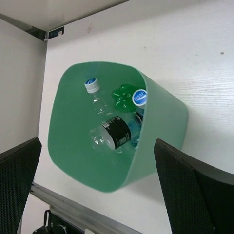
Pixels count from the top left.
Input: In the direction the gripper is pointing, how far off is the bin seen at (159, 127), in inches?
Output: About 4.2 in
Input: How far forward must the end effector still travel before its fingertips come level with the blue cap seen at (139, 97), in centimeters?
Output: About 15.4 cm
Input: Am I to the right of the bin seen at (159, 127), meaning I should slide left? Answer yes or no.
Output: No
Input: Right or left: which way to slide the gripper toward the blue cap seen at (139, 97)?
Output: Right
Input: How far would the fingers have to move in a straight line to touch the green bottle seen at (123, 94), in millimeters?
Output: About 261 mm
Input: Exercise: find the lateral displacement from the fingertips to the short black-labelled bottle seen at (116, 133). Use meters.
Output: 0.028 m right
